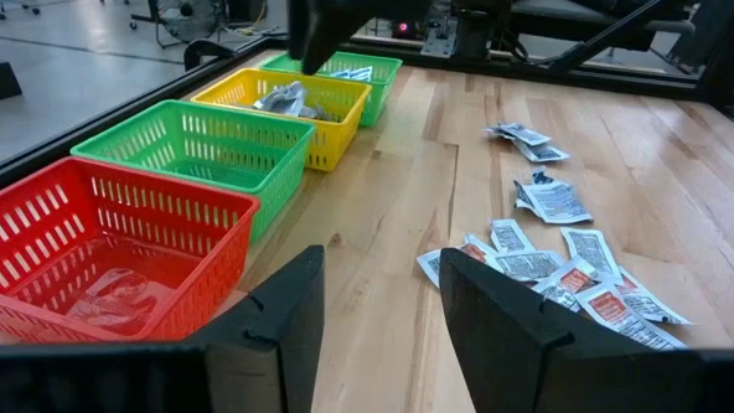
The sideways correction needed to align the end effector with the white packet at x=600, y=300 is 163 mm to the right.
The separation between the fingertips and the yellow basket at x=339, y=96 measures 399 mm.
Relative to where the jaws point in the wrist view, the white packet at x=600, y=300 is 107 mm down.
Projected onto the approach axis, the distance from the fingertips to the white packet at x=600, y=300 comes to 137 mm.
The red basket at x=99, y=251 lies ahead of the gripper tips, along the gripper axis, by 169 mm.
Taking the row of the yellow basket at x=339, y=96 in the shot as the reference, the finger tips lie below it.
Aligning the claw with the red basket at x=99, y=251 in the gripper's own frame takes 198 mm to the left and 87 mm down.
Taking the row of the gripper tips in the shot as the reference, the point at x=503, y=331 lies below it.
